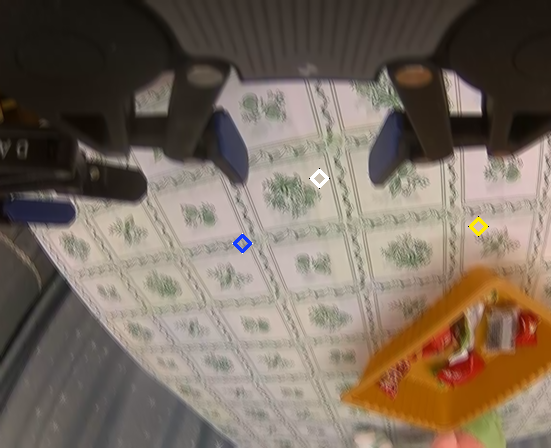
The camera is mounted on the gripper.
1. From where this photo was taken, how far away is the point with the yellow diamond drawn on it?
31.7 cm
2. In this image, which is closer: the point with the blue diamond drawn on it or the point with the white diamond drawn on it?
The point with the white diamond drawn on it
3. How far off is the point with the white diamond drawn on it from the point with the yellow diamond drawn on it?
16.9 cm
